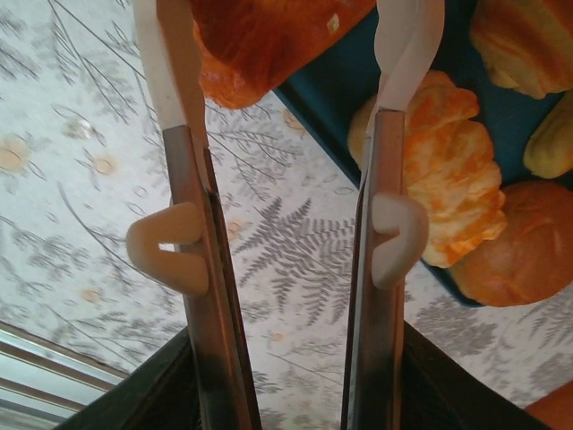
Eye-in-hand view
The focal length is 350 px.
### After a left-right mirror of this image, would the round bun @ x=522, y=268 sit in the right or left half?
left

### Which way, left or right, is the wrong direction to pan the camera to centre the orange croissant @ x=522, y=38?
left

